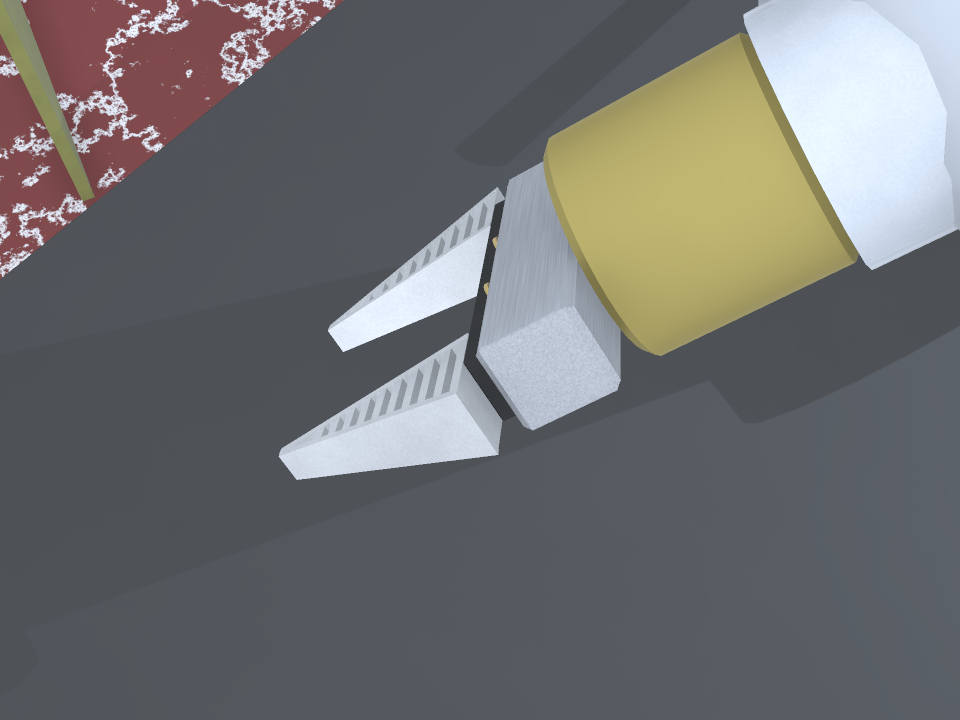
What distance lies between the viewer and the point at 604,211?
15.26 inches

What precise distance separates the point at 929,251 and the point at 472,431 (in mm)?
540

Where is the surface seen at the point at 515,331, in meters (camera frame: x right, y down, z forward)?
(0.009, -0.008, 0.371)

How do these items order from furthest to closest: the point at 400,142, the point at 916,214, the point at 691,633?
the point at 400,142 > the point at 691,633 > the point at 916,214

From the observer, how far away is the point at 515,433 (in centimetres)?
78.7

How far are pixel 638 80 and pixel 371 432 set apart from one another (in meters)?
0.55

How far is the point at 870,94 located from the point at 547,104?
0.53 metres

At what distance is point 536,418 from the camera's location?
38.3 cm

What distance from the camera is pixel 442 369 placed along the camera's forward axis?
390mm

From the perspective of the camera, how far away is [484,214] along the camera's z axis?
490mm

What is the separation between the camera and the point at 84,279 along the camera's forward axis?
0.83 meters

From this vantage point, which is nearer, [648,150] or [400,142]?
[648,150]

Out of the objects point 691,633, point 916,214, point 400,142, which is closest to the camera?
point 916,214

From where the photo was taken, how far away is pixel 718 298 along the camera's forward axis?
39.4 cm

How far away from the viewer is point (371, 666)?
0.73 metres

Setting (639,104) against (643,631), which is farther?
(643,631)

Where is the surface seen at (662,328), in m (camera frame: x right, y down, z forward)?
(0.052, -0.009, 0.401)

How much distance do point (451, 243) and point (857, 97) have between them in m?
0.16

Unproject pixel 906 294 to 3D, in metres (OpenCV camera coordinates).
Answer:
(0.250, -0.038, 0.823)

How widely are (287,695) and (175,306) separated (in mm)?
238

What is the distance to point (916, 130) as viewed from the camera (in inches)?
14.12

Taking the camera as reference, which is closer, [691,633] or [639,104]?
[639,104]
